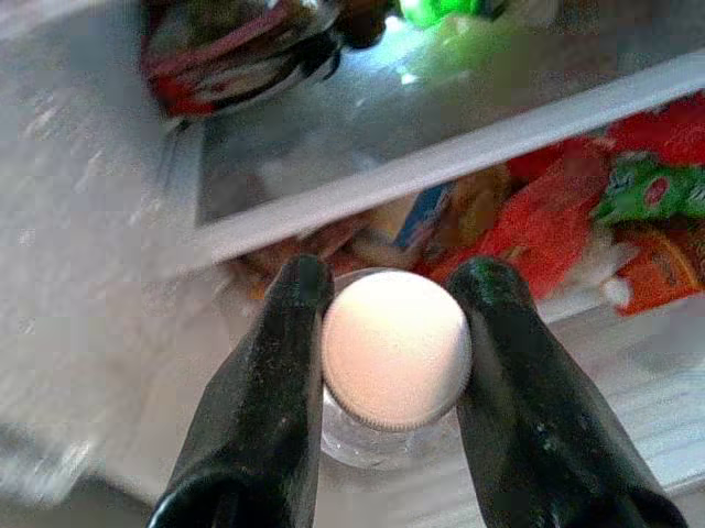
The camera is separated from the white-capped bottle at (394, 350) by 8cm.
The spot at pixel (635, 138) sits 39cm from the camera.
The spot at pixel (332, 322) and the spot at pixel (679, 139) differ in depth, and the closer of them is the spot at pixel (332, 322).
The actual distance between the spot at pixel (679, 139) and the white-capped bottle at (394, 350) is close to 42cm.
The spot at pixel (430, 206) is at a depth of 44cm.
